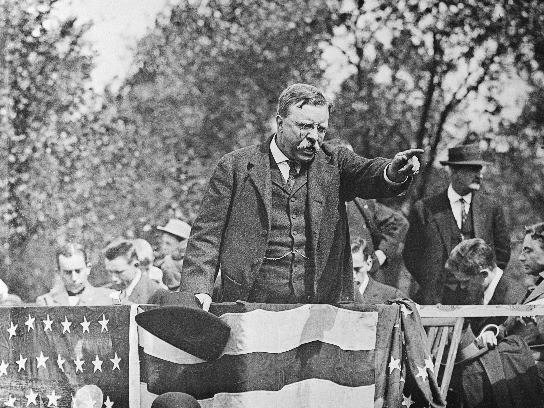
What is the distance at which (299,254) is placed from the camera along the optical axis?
448cm

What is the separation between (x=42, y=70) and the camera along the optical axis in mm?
8265

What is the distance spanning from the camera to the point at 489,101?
706 centimetres

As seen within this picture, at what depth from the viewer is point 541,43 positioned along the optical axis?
279 inches

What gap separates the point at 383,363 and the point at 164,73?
489cm

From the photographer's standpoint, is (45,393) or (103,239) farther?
(103,239)

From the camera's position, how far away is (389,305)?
430cm

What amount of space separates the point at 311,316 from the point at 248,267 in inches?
18.5

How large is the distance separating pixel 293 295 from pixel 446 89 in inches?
137

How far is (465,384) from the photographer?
18.1 ft

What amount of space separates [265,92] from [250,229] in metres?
3.70

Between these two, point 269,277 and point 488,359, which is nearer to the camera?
point 269,277

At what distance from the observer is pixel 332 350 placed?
4.25m

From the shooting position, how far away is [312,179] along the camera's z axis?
14.9ft

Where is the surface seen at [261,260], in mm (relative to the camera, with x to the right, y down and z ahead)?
(-56, 314, 4451)

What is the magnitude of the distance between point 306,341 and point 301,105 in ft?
4.20

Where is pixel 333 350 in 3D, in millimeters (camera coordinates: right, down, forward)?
(323, 775, 4245)

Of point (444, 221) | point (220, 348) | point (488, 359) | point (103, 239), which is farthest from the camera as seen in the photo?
point (103, 239)

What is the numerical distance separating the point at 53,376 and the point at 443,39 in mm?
4540

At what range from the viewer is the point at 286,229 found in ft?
14.8

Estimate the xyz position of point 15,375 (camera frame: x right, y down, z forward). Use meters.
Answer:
(-1.55, 1.03, 4.87)

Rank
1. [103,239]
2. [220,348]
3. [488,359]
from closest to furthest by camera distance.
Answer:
[220,348], [488,359], [103,239]

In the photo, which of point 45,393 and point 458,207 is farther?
point 458,207
